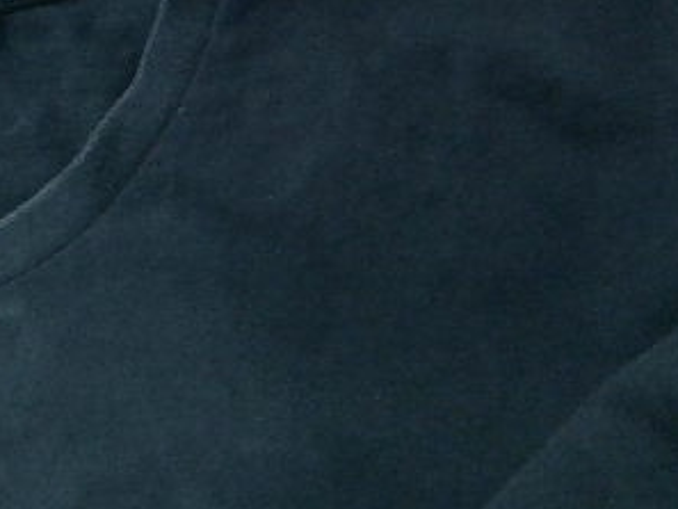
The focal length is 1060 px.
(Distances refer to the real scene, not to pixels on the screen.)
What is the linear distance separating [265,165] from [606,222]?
82mm

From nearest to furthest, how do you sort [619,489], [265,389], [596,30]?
1. [619,489]
2. [596,30]
3. [265,389]

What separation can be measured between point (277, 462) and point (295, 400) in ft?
0.051

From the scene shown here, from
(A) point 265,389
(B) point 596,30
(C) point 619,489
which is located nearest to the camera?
(C) point 619,489

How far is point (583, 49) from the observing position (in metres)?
0.242

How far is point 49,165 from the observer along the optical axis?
277 millimetres

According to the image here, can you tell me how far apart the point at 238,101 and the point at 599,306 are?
99mm

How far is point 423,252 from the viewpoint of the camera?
9.92 inches

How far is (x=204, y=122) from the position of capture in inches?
10.44

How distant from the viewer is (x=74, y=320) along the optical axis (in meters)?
0.274

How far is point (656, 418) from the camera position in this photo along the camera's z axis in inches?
8.66

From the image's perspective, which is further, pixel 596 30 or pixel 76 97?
pixel 76 97

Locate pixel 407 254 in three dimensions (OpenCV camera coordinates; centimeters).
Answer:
(1.6, 0.0, 25.3)

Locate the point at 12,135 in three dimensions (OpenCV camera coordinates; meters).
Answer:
(-0.089, -0.032, 0.280)

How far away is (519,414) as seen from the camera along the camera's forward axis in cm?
24.5

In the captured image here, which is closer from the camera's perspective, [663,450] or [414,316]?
[663,450]

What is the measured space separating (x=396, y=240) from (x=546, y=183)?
0.037 meters

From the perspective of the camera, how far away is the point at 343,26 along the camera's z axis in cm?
25.6

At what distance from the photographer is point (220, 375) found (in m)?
0.265

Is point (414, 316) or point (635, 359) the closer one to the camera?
point (635, 359)

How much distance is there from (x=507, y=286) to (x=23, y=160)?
0.131m

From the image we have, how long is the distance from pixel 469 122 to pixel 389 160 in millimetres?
21

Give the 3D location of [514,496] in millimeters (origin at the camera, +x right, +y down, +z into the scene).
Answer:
(35, 48, 221)
